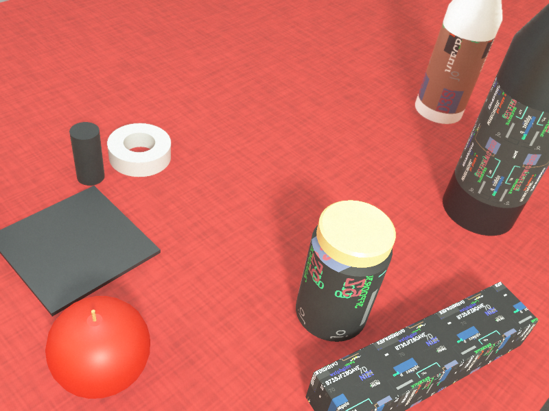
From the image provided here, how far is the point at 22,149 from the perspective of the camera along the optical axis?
597 mm

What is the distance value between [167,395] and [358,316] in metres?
0.154

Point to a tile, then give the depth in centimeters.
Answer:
(74,248), 50.9 centimeters

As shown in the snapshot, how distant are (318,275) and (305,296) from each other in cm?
3.4

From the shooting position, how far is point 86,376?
1.249 ft

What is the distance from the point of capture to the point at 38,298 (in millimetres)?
471

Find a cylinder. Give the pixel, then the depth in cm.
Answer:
(87,153), 54.3 cm

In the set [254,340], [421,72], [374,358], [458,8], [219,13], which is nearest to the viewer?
[374,358]

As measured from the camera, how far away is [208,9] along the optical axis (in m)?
0.857

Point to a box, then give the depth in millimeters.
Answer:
(424, 355), 432 millimeters

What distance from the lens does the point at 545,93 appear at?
18.55 inches

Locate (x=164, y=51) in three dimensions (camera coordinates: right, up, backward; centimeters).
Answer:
(-14.3, 20.0, -76.1)

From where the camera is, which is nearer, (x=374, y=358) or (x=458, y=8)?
(x=374, y=358)

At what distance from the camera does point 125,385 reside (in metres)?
0.400

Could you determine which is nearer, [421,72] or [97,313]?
[97,313]

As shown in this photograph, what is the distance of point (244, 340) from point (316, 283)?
0.081 meters

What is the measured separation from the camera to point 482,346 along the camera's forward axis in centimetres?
44.4

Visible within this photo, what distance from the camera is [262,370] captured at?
1.482ft

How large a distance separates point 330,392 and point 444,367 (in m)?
0.089

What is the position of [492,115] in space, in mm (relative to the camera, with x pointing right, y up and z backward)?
(192, 79, -515)
